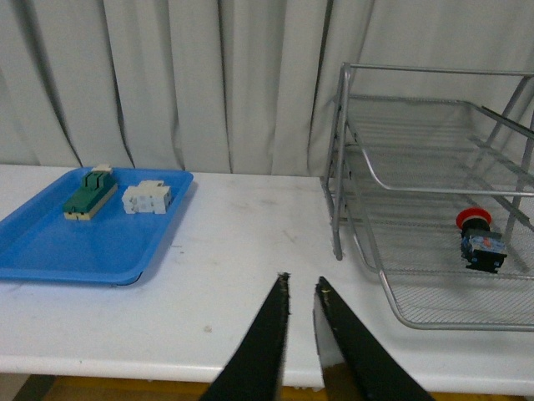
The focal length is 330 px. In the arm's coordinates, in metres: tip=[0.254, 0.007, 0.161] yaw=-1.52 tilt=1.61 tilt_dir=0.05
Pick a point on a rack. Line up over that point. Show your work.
Rack: at (338, 168)
Going straight down, the gripper lands: below the picture
Offset right in the picture ~ 0.110 m
Offset up in the picture ~ 0.405 m
Picture right, in the arm's axes = (cos(yaw), sin(yaw)) = (cos(-1.52), sin(-1.52)) = (0.051, -0.999)
Picture up, in the arm's axes = (-sin(yaw), cos(yaw)) = (0.999, 0.051)
Move = offset right * picture right + offset up * picture up = 0.110 * (0.051, -0.999) + 0.405 * (0.999, 0.051) = (0.410, -0.089) m
Goal = tip + move = (0.254, 0.007) + (0.410, -0.089) = (0.664, -0.082) m
Distance to move = sqrt(0.410**2 + (-0.089)**2) = 0.420 m
Lined up before the move (within 0.02 m)? 0.420 >= 0.02, so no
